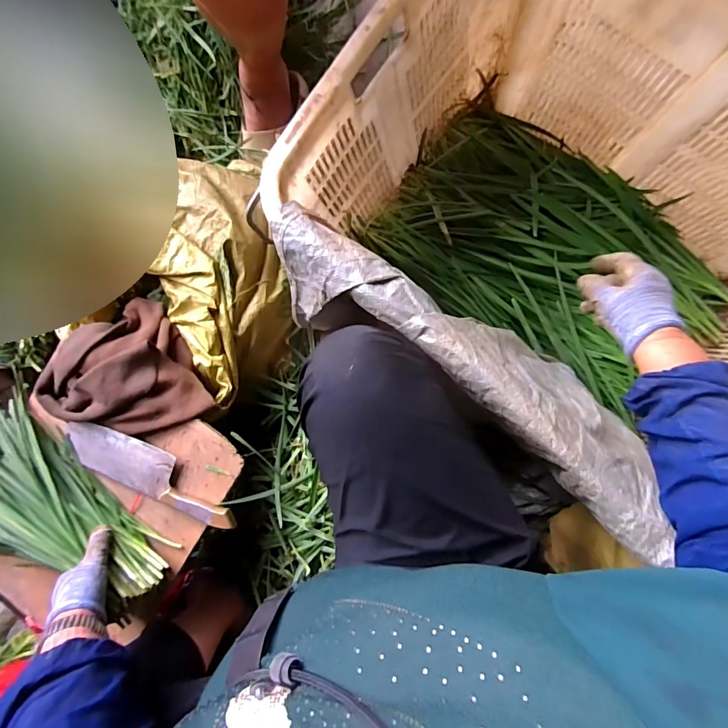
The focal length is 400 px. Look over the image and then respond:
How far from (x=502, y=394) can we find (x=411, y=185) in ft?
1.59

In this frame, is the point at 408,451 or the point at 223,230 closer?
the point at 408,451

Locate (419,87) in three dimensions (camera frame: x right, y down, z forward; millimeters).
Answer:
(81, -405, 590)

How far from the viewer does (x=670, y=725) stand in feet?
0.53

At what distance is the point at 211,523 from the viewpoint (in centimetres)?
56.6

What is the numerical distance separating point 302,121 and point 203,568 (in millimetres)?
830

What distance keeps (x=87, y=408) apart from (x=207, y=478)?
0.646ft

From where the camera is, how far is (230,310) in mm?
627

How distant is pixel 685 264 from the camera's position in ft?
2.24

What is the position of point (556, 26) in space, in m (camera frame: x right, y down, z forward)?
(0.260, -0.456, 0.543)

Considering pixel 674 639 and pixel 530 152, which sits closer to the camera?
pixel 674 639

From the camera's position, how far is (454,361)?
1.367 ft

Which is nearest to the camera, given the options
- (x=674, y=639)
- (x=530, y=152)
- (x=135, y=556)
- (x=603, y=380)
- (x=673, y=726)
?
(x=673, y=726)

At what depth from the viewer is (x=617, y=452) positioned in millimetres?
416

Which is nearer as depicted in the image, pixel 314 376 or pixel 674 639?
pixel 674 639

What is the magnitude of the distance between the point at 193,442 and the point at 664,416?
0.57 metres

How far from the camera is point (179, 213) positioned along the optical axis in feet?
2.11

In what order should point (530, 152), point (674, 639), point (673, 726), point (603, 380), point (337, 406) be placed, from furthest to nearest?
point (530, 152) > point (603, 380) > point (337, 406) > point (674, 639) > point (673, 726)

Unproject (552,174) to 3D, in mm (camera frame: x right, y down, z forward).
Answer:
(329, -332, 705)

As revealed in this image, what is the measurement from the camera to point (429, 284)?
2.267ft

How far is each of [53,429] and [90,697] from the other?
15.21 inches

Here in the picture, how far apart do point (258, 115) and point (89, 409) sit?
1.986 ft

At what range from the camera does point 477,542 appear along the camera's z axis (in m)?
0.35
